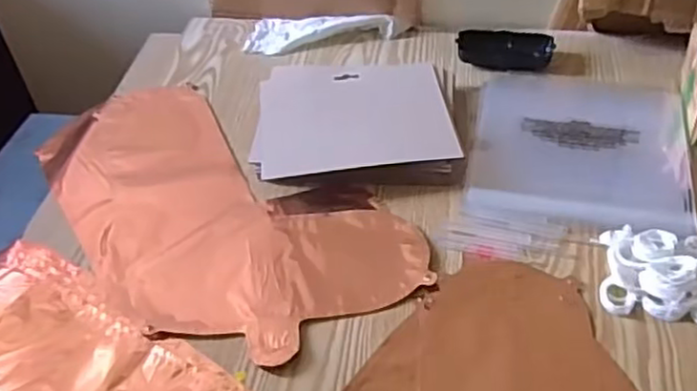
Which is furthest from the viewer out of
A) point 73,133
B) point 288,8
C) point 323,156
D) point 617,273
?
point 288,8

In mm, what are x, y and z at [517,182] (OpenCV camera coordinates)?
(164, -13, 660)

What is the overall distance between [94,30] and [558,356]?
1016 millimetres

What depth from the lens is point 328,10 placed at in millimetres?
905

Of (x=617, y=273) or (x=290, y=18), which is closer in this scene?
(x=617, y=273)

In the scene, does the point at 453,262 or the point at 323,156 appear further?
the point at 323,156

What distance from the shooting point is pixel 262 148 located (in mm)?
678

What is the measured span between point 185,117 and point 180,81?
0.264 feet

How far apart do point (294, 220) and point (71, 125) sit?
0.35m

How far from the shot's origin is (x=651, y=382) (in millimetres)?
498

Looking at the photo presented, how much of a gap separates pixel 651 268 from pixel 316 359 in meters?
0.28

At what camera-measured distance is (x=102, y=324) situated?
56.0cm

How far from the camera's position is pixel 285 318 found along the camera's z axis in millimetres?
555

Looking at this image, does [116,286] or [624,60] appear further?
[624,60]

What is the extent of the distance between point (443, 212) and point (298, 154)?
0.509ft

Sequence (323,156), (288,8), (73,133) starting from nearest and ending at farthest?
(323,156) < (73,133) < (288,8)

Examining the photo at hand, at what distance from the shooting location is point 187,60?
2.831 ft

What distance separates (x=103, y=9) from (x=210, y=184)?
679 mm

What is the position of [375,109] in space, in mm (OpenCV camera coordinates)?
(29, -92, 721)

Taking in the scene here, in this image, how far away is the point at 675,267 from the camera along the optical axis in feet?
1.79

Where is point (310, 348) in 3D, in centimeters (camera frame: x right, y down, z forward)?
(-3.0, 12.1, 53.7)

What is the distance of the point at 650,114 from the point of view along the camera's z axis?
29.27 inches

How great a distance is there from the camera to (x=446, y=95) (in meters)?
0.74
